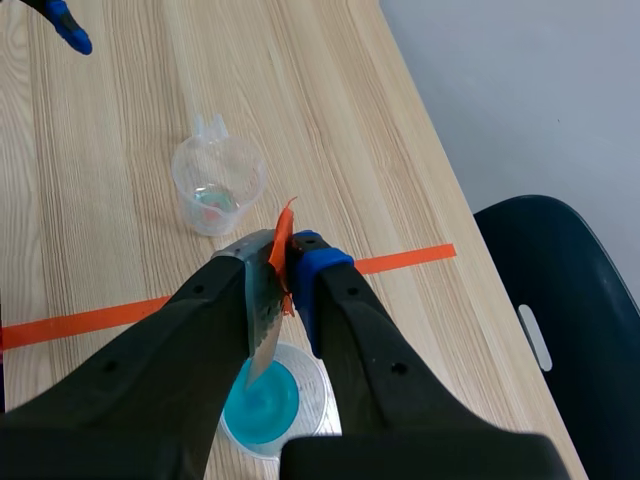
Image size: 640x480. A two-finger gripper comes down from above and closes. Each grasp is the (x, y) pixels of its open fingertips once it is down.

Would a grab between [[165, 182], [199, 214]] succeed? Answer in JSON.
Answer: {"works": false, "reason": "finger_hits_object"}

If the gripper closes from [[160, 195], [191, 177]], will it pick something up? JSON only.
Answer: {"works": true}

